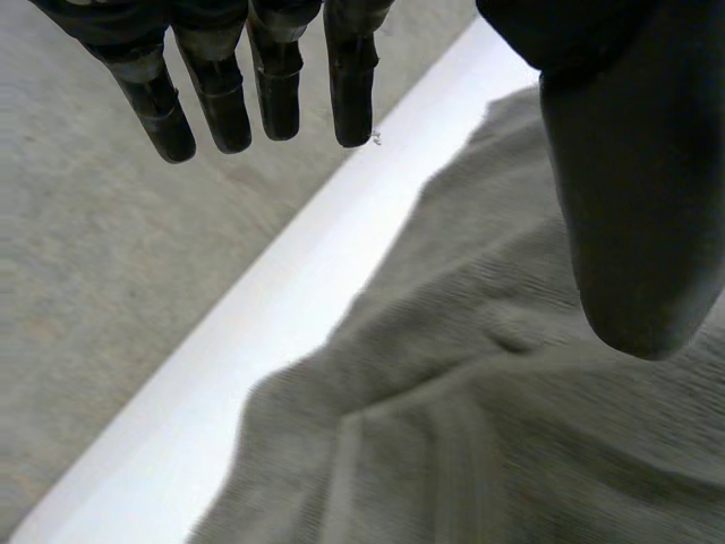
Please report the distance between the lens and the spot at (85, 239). 58.9 cm
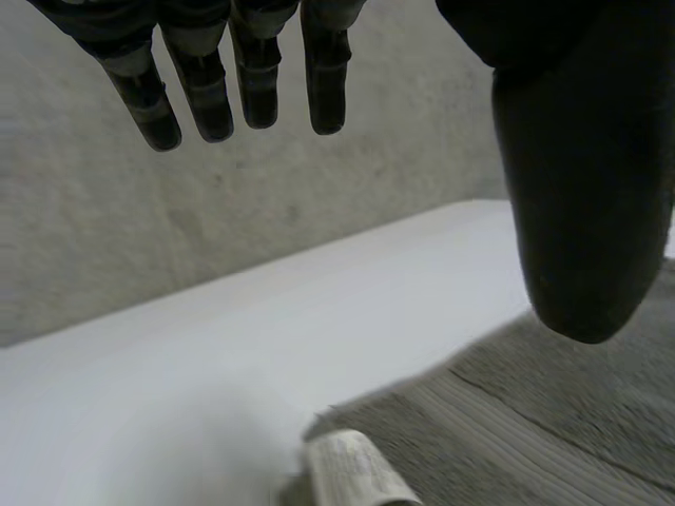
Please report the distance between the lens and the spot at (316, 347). 39.2 cm
